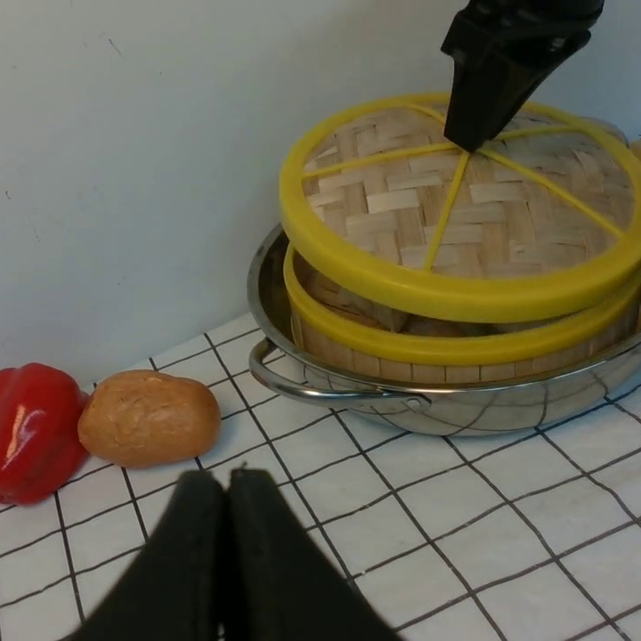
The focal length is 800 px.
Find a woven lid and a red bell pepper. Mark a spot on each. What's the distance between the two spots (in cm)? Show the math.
Woven lid: at (499, 234), depth ≈ 44.7 cm
Red bell pepper: at (23, 452), depth ≈ 51.3 cm
Difference in the image plane ≈ 30.8 cm
Depth difference = 51.3 - 44.7 = 6.6 cm
Straight-line distance = sqrt(difference in the image plane^2 + depth difference^2) = sqrt(30.8^2 + 6.6^2) = 31.5 cm
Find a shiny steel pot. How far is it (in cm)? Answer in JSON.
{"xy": [522, 403], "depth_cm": 44.3}
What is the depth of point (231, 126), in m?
0.573
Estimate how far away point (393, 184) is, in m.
0.487
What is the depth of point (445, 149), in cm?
50.1
